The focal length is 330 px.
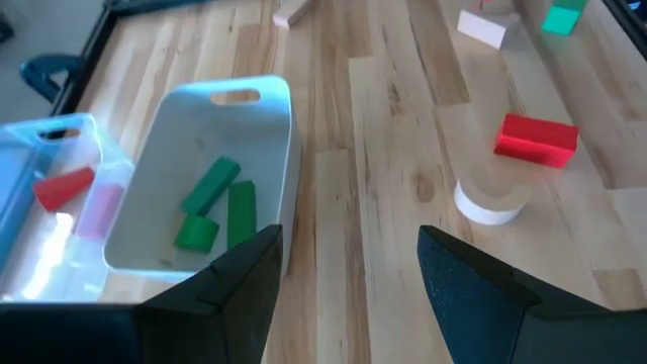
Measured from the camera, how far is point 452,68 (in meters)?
0.394

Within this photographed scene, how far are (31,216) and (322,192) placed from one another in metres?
0.360

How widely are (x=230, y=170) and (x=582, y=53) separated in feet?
1.375

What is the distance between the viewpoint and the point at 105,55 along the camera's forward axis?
543 millimetres

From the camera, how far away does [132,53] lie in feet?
1.746

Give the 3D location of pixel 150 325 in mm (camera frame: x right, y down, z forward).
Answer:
(-19, 15, 36)

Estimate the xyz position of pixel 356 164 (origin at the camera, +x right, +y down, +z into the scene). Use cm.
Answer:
(3.3, -2.2, 35.4)

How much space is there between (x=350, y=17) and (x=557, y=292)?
48.9 cm

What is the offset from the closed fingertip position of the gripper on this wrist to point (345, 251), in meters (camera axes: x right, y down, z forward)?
(0.008, 0.043, 0.199)

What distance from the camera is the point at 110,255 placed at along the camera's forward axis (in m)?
0.257

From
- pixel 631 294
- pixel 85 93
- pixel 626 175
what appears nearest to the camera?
pixel 631 294

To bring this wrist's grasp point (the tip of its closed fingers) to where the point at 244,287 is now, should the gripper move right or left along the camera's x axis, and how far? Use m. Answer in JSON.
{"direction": "left", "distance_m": 0.027}

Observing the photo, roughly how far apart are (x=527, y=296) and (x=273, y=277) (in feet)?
0.199

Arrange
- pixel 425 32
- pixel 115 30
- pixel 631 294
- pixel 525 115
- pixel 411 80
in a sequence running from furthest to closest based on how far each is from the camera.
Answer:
pixel 115 30
pixel 425 32
pixel 411 80
pixel 525 115
pixel 631 294

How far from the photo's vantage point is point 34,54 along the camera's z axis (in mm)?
2261

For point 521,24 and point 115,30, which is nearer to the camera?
point 521,24

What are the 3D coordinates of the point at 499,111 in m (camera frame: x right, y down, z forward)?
(0.189, -0.079, 0.352)

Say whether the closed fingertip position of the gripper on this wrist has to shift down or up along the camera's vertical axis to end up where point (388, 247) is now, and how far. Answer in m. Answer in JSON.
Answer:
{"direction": "down", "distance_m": 0.039}

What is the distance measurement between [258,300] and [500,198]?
0.259m

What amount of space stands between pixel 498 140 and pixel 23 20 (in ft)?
11.624

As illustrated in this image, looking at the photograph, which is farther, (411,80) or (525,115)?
(411,80)

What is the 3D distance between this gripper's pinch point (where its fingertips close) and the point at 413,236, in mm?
209

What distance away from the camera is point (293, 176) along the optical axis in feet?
1.066

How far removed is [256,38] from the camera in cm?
49.2

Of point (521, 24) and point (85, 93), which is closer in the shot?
point (521, 24)

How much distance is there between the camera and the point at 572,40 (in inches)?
14.97

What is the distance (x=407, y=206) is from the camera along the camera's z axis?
319mm
